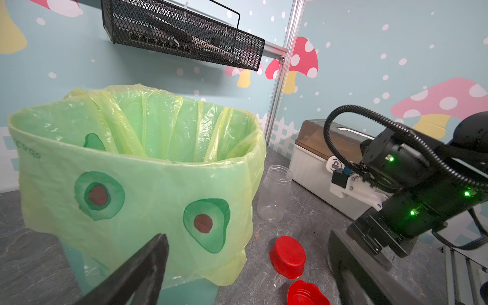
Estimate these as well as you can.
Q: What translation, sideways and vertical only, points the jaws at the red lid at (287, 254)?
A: 3.2 in to the right, then 9.5 in down
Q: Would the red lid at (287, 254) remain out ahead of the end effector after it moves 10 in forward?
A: No
